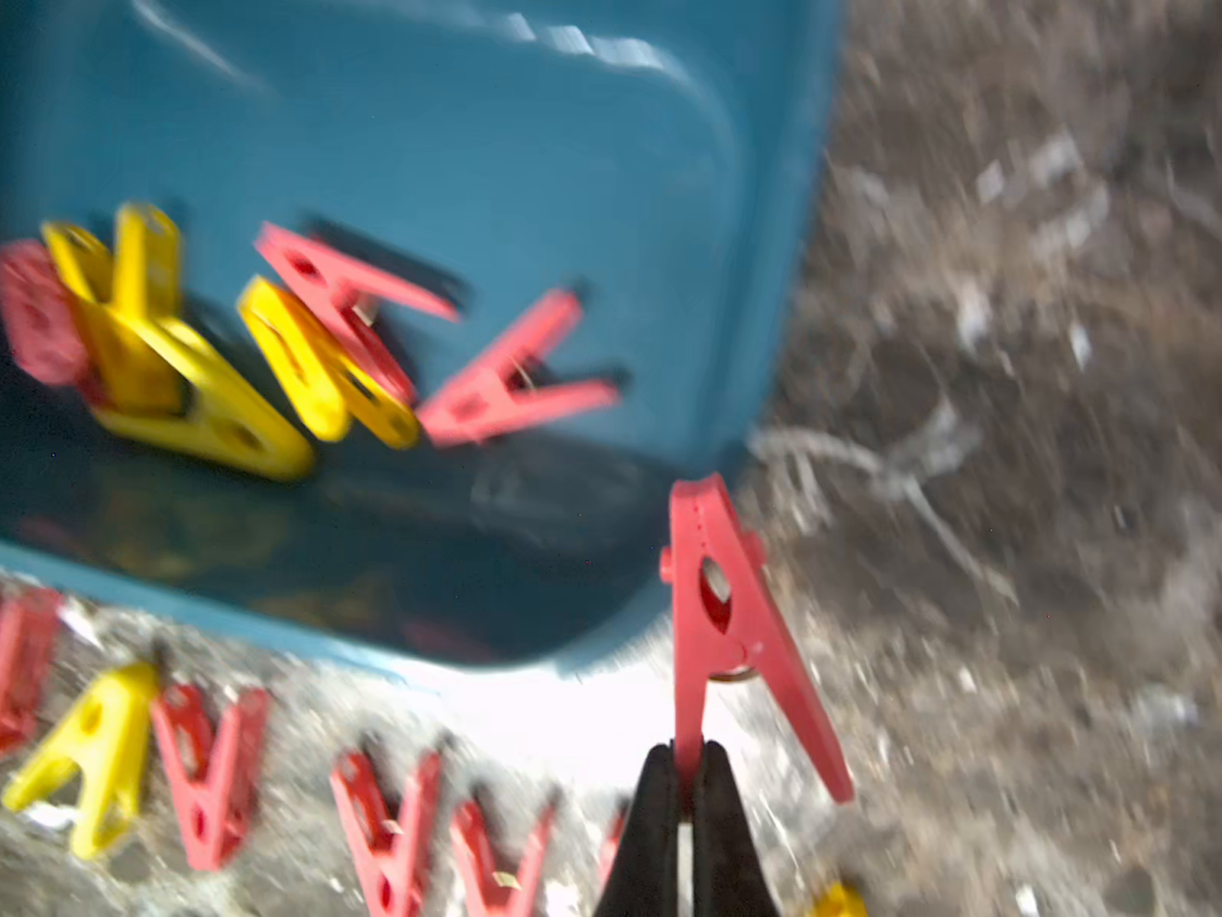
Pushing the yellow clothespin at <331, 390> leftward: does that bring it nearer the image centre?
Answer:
no
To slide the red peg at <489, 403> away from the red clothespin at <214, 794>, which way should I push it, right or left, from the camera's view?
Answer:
right
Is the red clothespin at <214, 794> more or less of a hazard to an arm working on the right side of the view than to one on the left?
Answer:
less
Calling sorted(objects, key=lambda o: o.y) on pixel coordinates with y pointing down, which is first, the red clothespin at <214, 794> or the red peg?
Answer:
the red peg
